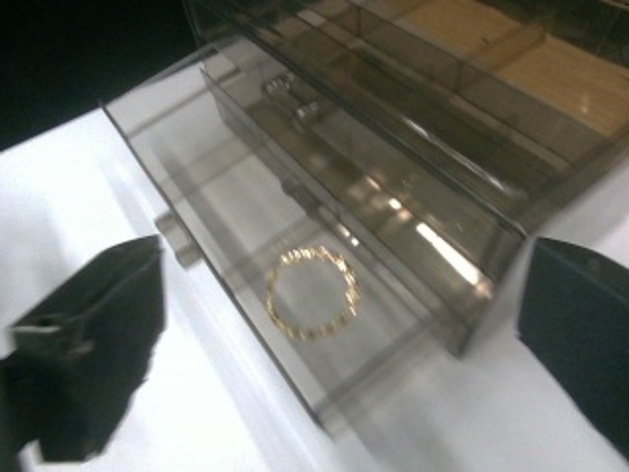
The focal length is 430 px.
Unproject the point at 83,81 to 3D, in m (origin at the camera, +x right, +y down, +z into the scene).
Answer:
(-0.206, -0.138, 0.370)

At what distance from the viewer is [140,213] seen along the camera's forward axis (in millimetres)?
277

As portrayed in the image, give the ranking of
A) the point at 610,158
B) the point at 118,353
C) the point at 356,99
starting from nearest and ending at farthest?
1. the point at 118,353
2. the point at 610,158
3. the point at 356,99

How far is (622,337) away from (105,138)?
1.129 feet

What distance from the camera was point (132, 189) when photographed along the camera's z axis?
29.1 centimetres

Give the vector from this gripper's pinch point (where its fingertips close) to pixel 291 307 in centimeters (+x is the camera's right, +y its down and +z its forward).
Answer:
(-1.7, 3.0, 11.8)

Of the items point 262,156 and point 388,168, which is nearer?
point 388,168

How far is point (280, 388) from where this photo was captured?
20.6 centimetres

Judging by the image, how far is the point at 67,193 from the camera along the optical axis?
29.4 centimetres

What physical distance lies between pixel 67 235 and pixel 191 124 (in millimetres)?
119

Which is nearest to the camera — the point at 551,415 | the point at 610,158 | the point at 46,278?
the point at 610,158

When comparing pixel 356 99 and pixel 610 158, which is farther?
pixel 356 99

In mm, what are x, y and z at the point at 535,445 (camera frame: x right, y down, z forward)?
(94, 89, 184)

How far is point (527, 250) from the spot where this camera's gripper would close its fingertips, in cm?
6.3

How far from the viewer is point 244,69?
226 millimetres

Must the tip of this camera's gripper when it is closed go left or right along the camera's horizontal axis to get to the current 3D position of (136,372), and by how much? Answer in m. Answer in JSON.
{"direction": "left", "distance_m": 0.038}

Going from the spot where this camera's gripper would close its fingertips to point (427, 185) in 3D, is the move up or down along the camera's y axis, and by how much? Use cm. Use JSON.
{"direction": "up", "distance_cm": 2.6}

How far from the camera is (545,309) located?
0.280 feet

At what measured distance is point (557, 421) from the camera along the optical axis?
0.19m

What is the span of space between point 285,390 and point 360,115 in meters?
0.13

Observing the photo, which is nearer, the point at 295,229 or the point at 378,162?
the point at 378,162

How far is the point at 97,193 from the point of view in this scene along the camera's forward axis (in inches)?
11.49

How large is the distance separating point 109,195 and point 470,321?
244 mm

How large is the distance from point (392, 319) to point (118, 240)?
175 mm

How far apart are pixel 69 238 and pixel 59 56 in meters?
0.19

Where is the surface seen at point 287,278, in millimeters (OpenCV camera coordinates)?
(-15, 24, 240)

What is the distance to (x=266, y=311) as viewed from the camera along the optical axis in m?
0.23
